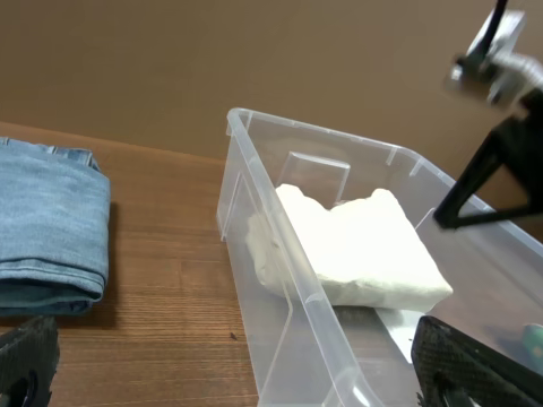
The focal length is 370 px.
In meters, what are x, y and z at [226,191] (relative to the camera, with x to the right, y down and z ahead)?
(-0.050, -0.013, 0.400)

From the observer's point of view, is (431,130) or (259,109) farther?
(431,130)

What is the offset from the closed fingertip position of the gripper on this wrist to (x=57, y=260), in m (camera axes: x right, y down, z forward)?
(-0.147, 0.008, 0.160)

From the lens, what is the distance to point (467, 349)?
0.08m

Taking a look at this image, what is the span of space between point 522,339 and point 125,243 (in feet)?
1.26

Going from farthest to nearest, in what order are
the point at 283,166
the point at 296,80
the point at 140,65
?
the point at 296,80, the point at 140,65, the point at 283,166

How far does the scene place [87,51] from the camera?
1.571ft

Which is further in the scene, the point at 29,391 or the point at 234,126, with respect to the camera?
the point at 234,126

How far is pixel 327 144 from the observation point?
1.538 feet

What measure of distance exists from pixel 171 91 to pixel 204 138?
0.09 metres

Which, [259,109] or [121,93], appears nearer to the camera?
[121,93]

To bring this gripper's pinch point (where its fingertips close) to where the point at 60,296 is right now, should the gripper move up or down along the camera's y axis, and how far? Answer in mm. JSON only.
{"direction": "down", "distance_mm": 34}

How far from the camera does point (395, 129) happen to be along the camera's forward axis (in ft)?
2.22

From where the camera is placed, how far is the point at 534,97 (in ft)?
0.73

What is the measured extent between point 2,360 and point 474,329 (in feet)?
1.42

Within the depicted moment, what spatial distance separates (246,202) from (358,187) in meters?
0.24

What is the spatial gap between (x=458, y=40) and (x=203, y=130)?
0.43 m

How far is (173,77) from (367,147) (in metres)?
0.29

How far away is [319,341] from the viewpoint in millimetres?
160

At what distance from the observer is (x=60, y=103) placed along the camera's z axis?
19.93 inches

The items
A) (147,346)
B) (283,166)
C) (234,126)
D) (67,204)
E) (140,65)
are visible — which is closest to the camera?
(147,346)

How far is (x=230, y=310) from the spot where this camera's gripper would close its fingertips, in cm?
25.1

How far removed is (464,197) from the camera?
0.906 feet

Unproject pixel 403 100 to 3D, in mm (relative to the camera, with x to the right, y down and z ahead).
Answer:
(222, -176, 644)

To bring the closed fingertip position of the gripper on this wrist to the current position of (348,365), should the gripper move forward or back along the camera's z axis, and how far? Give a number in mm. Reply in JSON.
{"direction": "forward", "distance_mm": 54}

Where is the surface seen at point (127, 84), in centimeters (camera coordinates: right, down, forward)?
(-21.0, -17.3, 51.5)

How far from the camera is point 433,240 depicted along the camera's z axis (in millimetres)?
461
